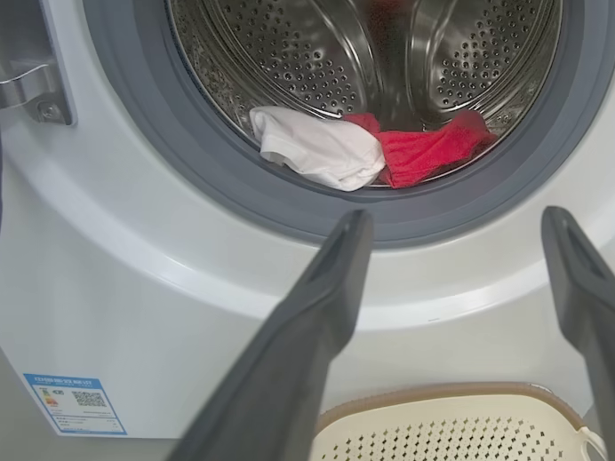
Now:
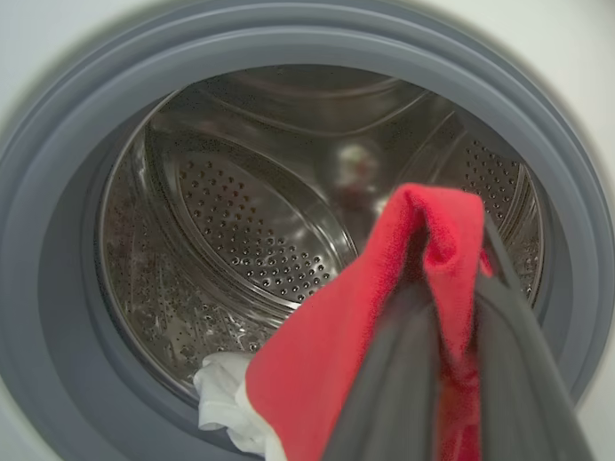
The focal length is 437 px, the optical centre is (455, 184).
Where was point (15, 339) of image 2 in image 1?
[108, 27]
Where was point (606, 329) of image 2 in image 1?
[604, 88]
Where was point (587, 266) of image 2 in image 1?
[598, 22]
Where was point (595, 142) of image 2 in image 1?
out of view
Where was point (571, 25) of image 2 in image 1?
out of view
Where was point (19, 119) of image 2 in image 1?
out of view
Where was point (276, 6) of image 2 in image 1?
out of view
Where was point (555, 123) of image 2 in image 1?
out of view
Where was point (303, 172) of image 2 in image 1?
out of view
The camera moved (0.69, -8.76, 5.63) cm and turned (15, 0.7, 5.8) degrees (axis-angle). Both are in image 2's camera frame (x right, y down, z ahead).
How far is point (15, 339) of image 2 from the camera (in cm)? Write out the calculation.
Match in image 1: (108, 27)
Lens distortion: too large to triangulate
Estimated depth ≈ 21.9 cm
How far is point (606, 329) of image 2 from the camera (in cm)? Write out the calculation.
Match in image 1: (604, 88)
Lens distortion: small
With the camera's turn undone = (604, 88) rotated by (-15, -0.7, -5.8) degrees = (590, 190)
Disparity in y = 190 - 329 = -139 px
Pixels from centre = 190 - 184 = 6 px
Depth = (focal length · move down - pixels from centre · move ahead) / disparity = (437 · (-8.76) - 6 · 5.63) / (-139) = (-3828.12 - 33.78) / (-139) = -3861.9 / (-139) = 27.8 cm
